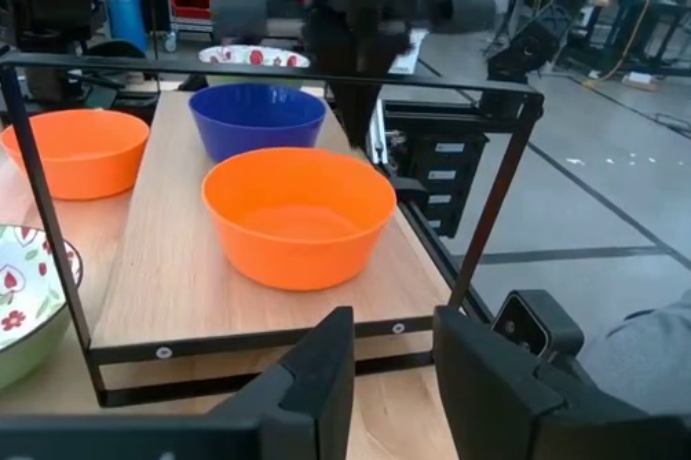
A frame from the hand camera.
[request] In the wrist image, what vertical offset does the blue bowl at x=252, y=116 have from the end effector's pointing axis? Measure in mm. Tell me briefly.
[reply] Target offset 32 mm up.
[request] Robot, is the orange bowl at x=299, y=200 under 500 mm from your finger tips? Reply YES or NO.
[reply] YES.
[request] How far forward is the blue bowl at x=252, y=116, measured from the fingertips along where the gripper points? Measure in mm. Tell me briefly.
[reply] About 364 mm, forward only.
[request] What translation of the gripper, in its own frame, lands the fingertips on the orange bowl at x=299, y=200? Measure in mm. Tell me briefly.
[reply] It's 53 mm left, 21 mm down and 226 mm forward.
